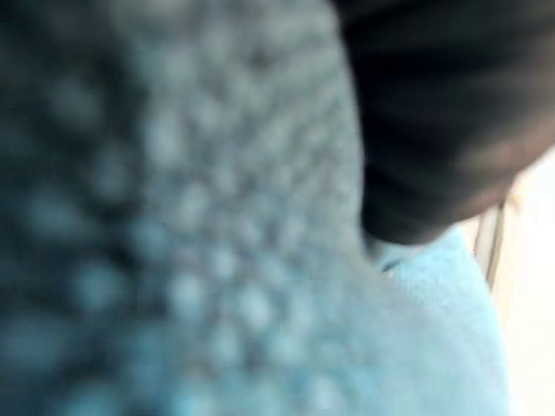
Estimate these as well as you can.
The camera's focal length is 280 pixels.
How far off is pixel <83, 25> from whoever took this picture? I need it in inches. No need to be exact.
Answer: 1 inch.
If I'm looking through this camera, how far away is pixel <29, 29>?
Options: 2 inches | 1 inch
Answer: 1 inch
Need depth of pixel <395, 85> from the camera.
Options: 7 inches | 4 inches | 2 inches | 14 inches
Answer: 2 inches
